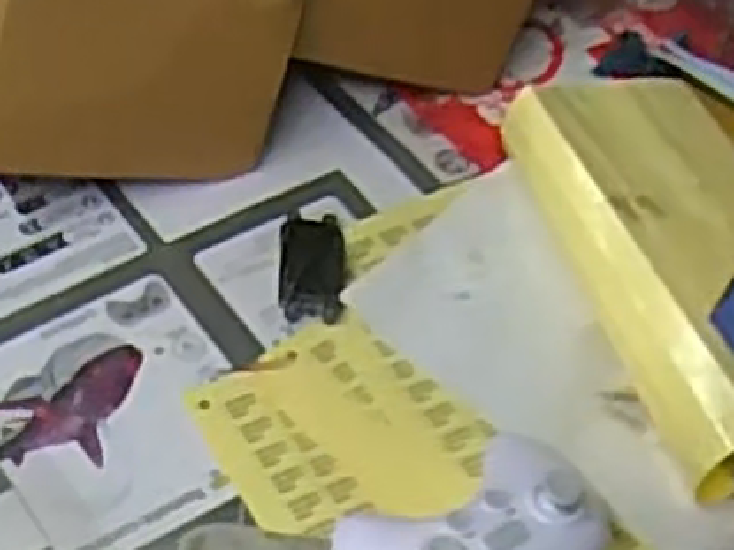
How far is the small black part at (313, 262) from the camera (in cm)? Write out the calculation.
Edge pixels: (327, 214), (327, 323)
Real size ≈ 5.5 cm
Apparent size = 323 - 214 = 109 px
Focal length ≈ 1260 px
Depth = focal length × real size / apparent size = 1260 × 5.5 / 109 = 63.6 cm
